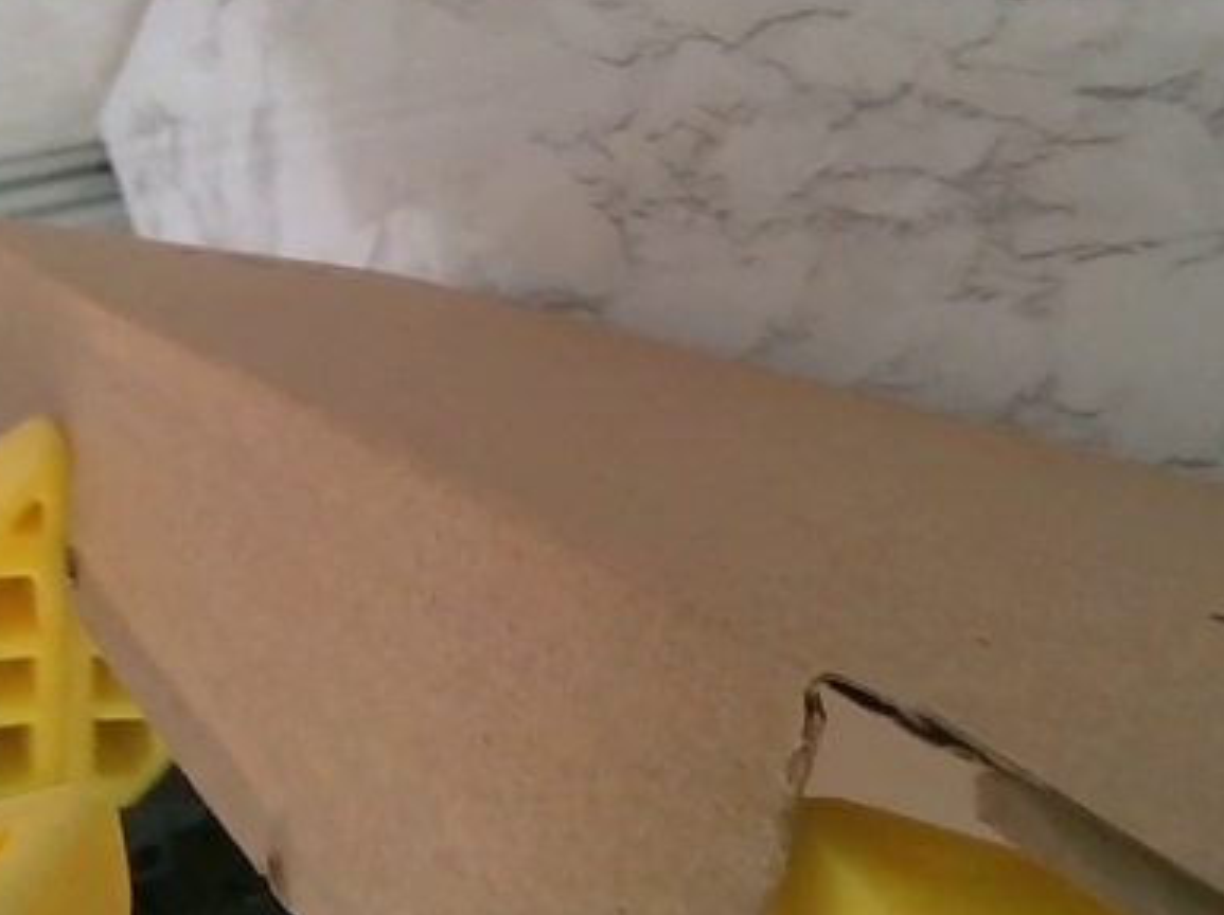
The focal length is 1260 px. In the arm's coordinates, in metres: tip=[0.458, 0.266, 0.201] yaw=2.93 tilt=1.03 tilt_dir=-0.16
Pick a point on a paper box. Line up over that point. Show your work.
Paper box: at (627, 554)
Where the gripper would land: (519, 819)
Gap right in the picture ≈ -0.004 m
Gap up in the picture ≈ 0.019 m
Picture right, in the arm's axes = (cos(yaw), sin(yaw)) = (cos(2.93), sin(2.93)) = (-0.978, 0.210)
Picture up, in the arm's axes = (-sin(yaw), cos(yaw)) = (-0.210, -0.978)
Move = gap right × picture right + gap up × picture up = -0.004 × (-0.978, 0.210) + 0.019 × (-0.210, -0.978) = (0.000, -0.019) m
Target = tip + move = (0.458, 0.266) + (0.000, -0.019) = (0.458, 0.247) m
Length of the move = √(0.000² + (-0.019)²) = 0.019 m
Lined up before the move (within 0.02 m)? 0.019 < 0.02, so yes
